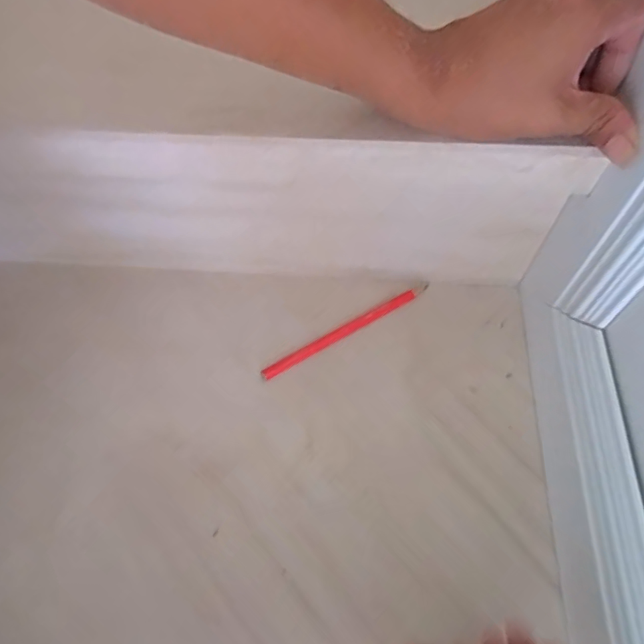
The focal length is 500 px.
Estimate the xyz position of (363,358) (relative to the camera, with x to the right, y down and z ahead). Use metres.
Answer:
(0.036, 0.031, 0.422)

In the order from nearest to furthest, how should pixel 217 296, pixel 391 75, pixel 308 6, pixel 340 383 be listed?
pixel 308 6 < pixel 391 75 < pixel 340 383 < pixel 217 296

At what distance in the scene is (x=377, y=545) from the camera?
0.356 metres

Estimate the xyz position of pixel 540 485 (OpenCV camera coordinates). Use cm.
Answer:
(16.3, 12.2, 37.0)

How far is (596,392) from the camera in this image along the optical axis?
313 mm

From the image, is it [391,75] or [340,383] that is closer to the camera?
[391,75]

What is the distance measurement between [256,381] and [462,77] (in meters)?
0.266

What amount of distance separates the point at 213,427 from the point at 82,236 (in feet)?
0.691

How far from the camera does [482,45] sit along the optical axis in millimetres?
259

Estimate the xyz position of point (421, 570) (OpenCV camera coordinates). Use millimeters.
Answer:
(70, 174, 347)

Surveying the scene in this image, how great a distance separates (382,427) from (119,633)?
0.766ft

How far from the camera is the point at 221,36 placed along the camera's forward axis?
23.6 cm

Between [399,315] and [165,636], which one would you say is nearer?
[165,636]

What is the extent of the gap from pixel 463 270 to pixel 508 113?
0.184 m

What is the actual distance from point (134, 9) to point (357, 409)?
297mm

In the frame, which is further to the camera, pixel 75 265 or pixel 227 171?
pixel 75 265

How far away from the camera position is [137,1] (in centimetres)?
22.1

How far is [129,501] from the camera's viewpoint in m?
0.384

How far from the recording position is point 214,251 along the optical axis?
0.441 meters

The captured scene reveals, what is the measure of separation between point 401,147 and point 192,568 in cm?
32.2

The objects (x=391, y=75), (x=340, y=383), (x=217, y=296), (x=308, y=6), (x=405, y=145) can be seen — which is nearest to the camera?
(x=308, y=6)

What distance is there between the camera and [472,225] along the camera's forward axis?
379 millimetres

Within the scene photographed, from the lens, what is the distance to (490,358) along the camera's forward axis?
16.87 inches
